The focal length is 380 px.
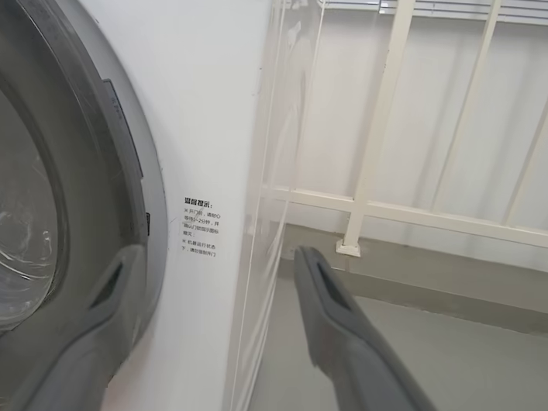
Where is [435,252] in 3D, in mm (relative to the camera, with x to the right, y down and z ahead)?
(504, 147, 1309)

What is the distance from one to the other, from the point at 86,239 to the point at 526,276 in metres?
1.343

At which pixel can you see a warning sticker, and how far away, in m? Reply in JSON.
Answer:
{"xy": [201, 226], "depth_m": 0.295}

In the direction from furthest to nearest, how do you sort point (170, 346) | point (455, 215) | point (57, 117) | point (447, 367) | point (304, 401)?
point (455, 215) → point (447, 367) → point (304, 401) → point (170, 346) → point (57, 117)

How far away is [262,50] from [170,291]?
0.679 feet

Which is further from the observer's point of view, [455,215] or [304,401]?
[455,215]

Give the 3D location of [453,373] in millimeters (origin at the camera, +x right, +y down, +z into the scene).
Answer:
(389, 370, 917)

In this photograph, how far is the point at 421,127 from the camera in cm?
113.2

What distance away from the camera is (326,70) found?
1066 mm

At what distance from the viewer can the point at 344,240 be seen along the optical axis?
117.3 centimetres

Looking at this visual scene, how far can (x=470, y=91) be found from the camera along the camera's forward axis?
3.313 feet

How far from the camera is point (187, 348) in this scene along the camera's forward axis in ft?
1.106

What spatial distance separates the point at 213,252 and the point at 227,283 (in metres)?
0.029

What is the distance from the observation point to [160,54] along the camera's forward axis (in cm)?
25.3

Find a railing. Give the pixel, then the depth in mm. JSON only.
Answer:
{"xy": [383, 102], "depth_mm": 1008}

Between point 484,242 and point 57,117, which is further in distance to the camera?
point 484,242

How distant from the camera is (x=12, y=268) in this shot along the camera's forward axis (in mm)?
407

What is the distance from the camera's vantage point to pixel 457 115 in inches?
43.73

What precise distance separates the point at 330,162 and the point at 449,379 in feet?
1.986
